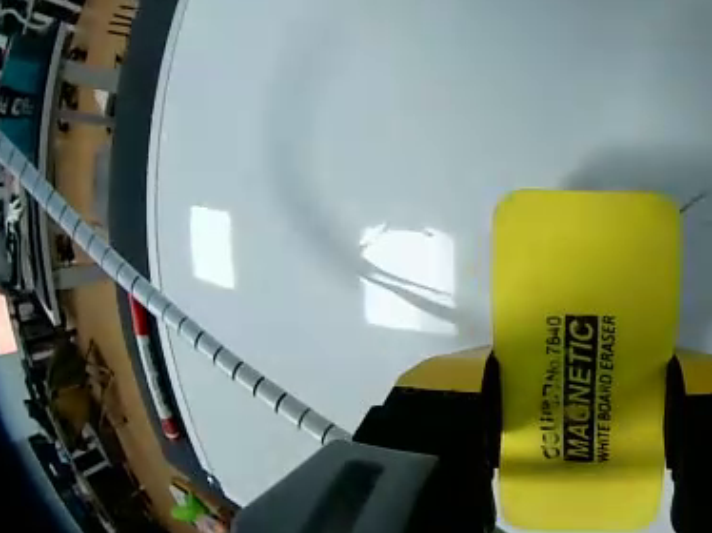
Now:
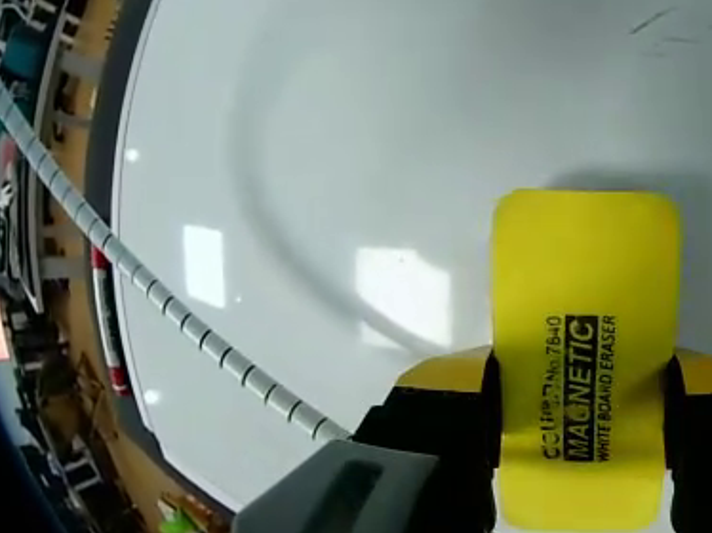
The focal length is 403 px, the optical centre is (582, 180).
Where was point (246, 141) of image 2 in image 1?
[302, 276]
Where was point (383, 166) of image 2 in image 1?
[449, 324]
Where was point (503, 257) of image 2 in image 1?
moved
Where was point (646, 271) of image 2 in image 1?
moved
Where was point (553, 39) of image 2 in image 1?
hidden
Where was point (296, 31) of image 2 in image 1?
[334, 173]
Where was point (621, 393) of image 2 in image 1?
moved
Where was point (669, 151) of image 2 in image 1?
[692, 322]
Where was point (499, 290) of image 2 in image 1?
moved
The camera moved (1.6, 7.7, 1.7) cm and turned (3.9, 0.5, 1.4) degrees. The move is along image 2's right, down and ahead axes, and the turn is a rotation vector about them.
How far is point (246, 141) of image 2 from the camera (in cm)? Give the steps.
In image 1: (302, 276)
Lens distortion: too large to triangulate
Depth ≈ 13.3 cm
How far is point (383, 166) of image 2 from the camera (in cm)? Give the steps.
In image 1: (449, 324)
Lens distortion: too large to triangulate
Depth ≈ 13.2 cm
